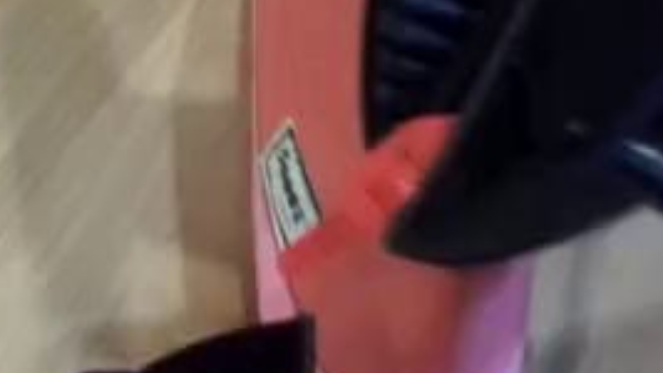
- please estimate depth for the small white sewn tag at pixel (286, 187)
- around 241 mm
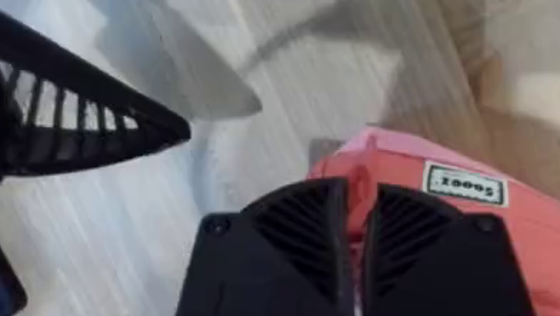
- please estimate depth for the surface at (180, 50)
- around 280 mm
